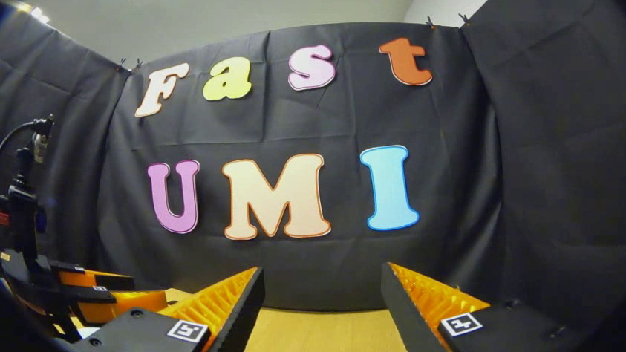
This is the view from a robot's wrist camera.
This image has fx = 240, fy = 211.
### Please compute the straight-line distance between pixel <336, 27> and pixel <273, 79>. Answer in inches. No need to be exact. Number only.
17

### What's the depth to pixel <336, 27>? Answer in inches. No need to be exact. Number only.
35

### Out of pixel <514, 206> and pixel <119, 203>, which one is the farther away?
pixel <119, 203>

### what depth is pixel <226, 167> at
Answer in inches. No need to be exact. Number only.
31

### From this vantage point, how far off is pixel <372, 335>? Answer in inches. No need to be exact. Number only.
21

